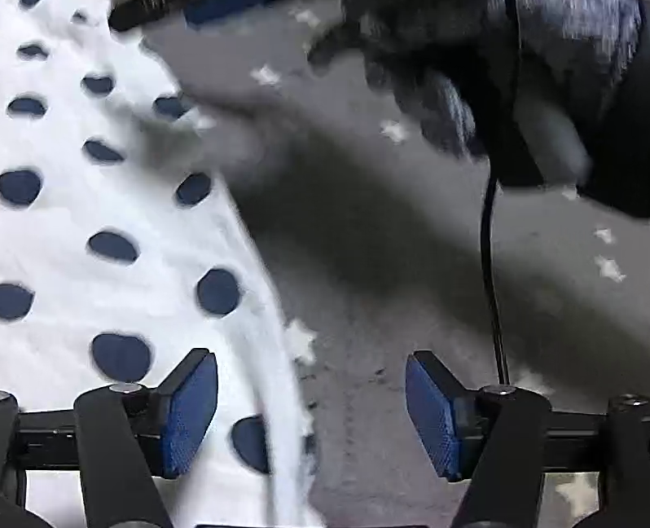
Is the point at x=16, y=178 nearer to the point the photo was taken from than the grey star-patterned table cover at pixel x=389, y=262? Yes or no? yes
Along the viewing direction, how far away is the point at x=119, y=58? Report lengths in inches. 13 inches
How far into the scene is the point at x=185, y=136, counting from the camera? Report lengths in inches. 12 inches
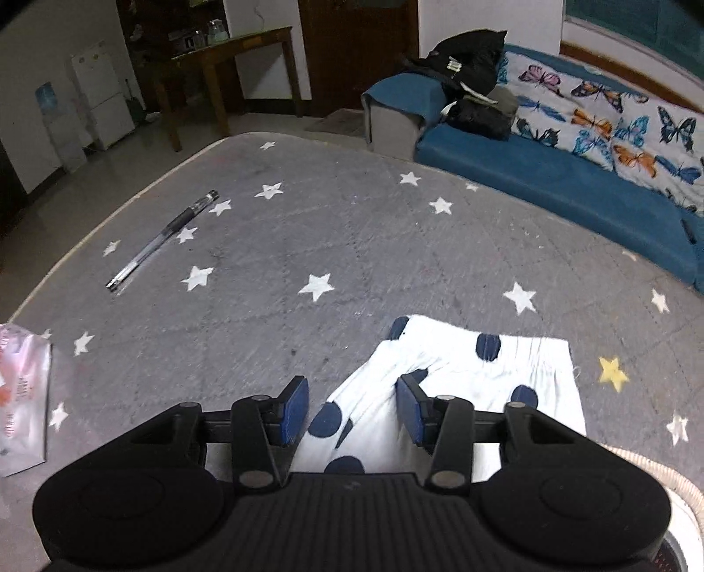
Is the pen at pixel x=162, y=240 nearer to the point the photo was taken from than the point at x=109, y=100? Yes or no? yes
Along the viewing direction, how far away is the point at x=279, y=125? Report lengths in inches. 88 inches
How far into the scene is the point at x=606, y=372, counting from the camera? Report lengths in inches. 7 inches
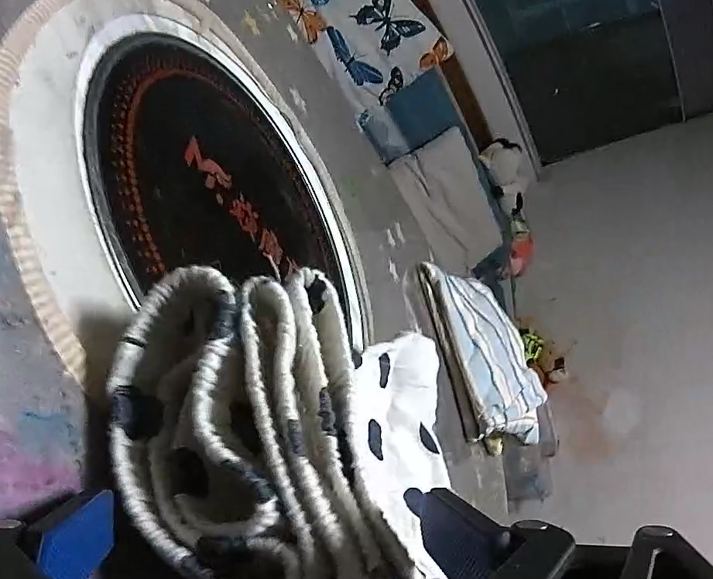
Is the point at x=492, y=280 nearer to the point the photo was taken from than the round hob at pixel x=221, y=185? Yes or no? no
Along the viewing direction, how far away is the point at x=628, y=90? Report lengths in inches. 118 inches
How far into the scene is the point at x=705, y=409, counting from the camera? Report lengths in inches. 76 inches
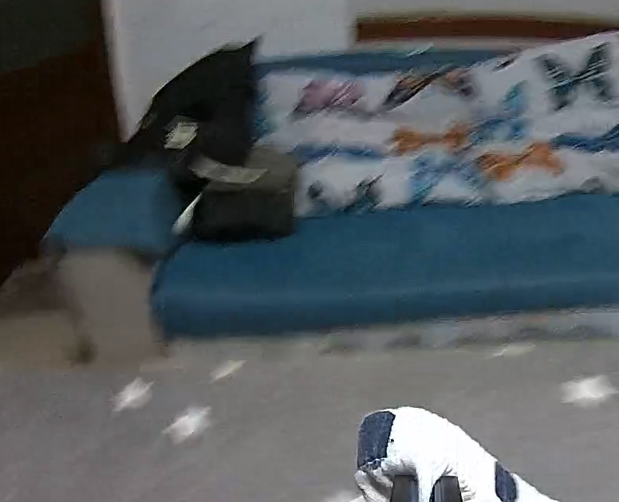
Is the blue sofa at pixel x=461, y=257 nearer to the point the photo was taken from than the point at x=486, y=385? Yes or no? no
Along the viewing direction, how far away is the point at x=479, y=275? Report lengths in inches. 44 inches
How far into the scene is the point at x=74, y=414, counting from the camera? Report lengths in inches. 13 inches
